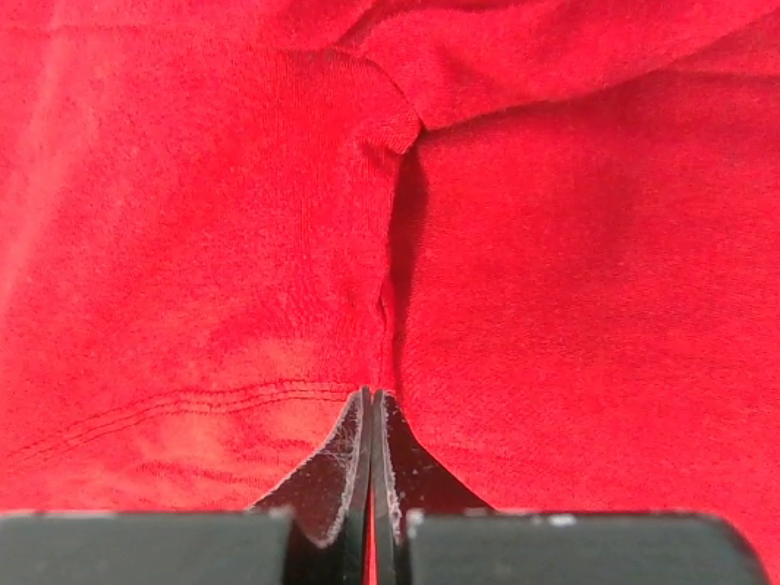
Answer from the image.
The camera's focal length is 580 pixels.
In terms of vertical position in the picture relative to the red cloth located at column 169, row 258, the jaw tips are further down.
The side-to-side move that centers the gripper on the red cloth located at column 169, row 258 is 6.6 cm left.
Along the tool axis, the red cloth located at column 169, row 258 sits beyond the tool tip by 5.7 cm.
